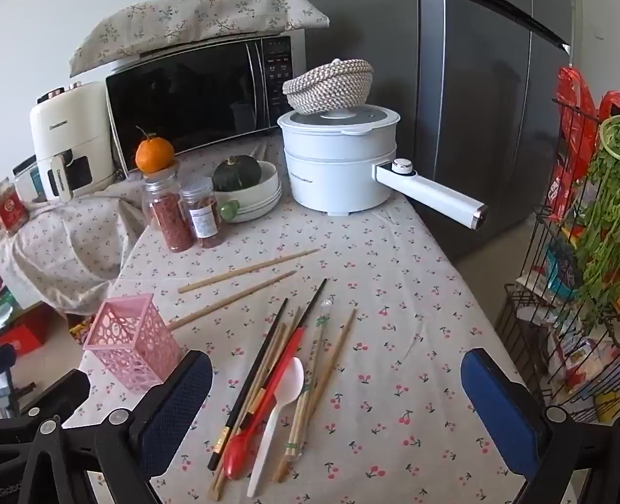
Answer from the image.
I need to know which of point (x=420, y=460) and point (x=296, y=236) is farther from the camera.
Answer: point (x=296, y=236)
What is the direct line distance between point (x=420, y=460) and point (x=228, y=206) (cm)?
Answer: 46.3 cm
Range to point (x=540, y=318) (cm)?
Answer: 37.4 cm
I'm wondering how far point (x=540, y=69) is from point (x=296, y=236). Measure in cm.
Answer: 92.2 cm
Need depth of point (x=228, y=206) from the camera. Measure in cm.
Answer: 50.3 cm
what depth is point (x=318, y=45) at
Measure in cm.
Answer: 80.0 cm
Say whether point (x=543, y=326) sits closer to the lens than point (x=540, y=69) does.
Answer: yes
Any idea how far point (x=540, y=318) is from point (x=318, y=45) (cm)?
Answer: 95.0 cm
